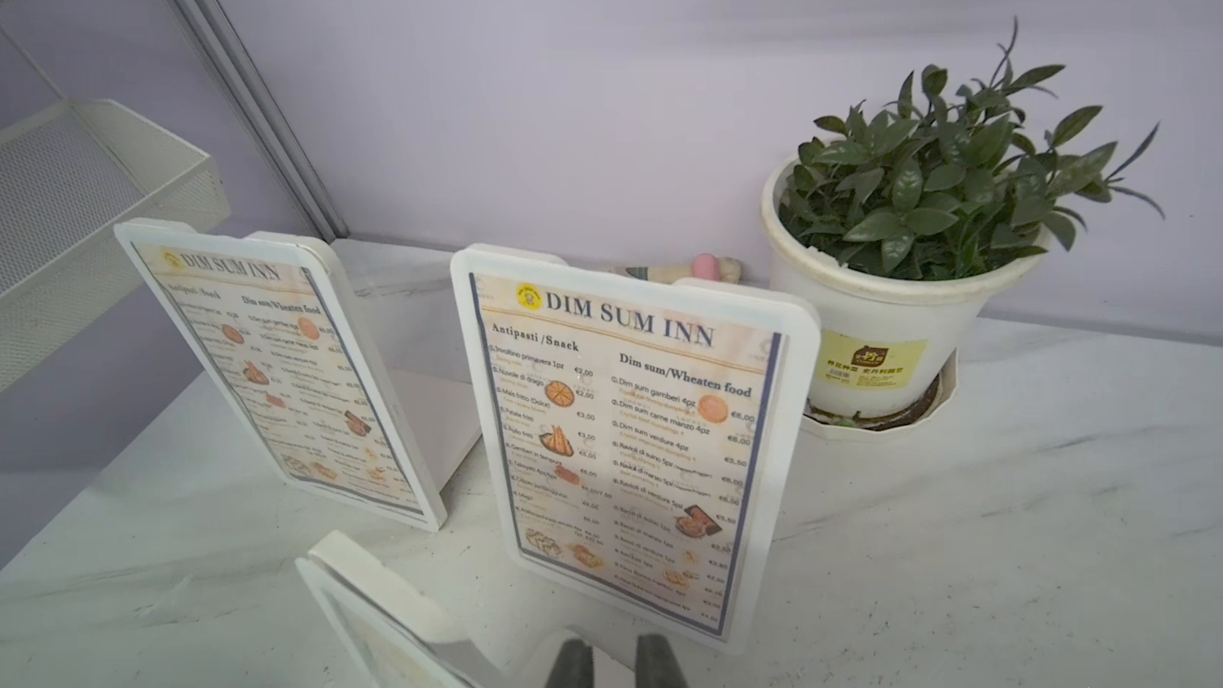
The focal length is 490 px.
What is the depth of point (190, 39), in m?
0.517
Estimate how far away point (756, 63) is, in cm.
38.4
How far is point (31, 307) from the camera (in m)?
0.332
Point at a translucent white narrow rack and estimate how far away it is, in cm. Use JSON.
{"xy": [63, 197], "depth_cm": 42.6}
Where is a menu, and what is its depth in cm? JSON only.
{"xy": [633, 389], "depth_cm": 22.7}
